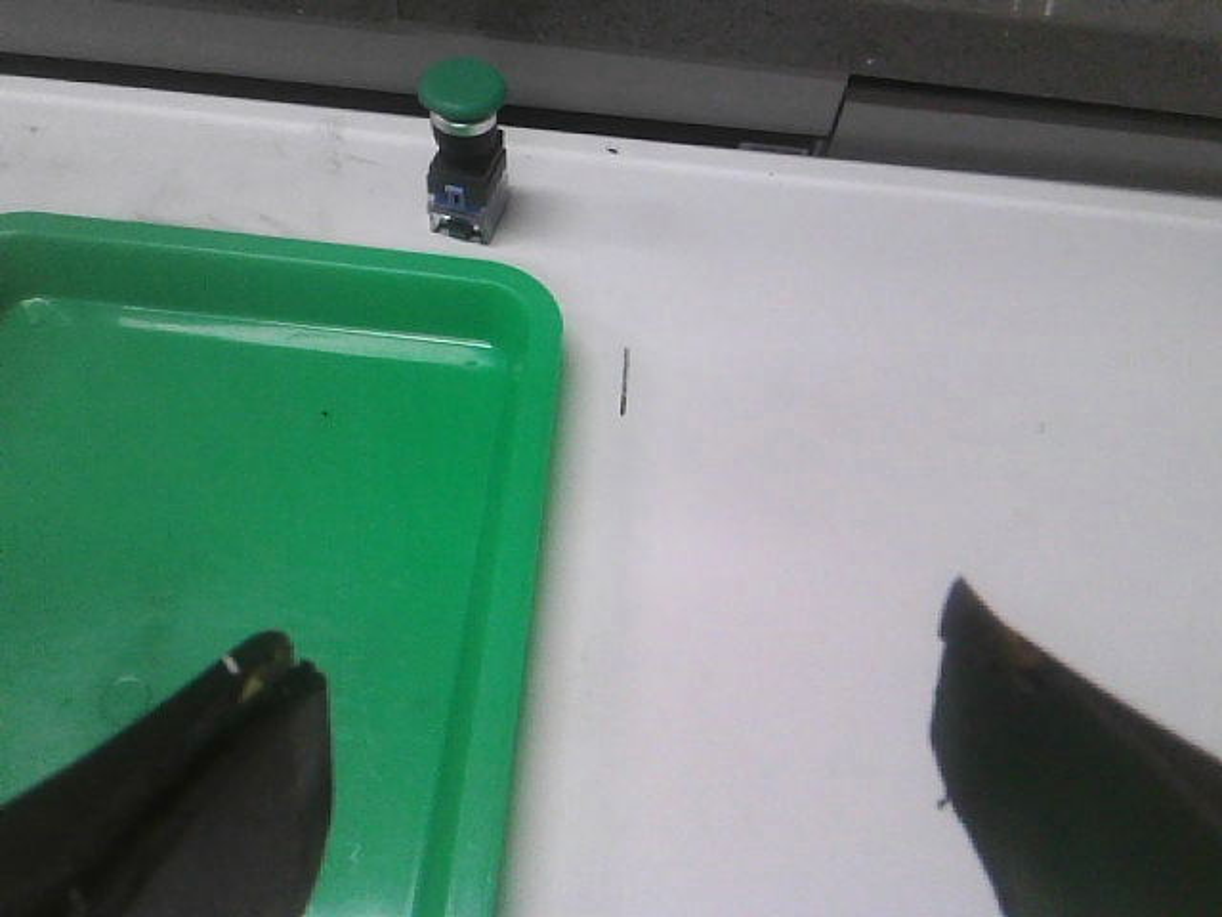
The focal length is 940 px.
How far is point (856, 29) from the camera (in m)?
0.45
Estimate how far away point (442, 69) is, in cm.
41.0
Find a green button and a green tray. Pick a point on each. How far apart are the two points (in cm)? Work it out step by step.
Green button: pixel (461, 90), depth ≈ 40.4 cm
Green tray: pixel (260, 434), depth ≈ 37.9 cm
Offset across the image ≈ 16.6 cm
Depth offset = 40.4 - 37.9 = 2.5 cm
Distance = sqrt(offset across the image^2 + depth offset^2) = sqrt(16.6^2 + 2.5^2) = 16.8 cm
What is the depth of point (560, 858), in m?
0.30
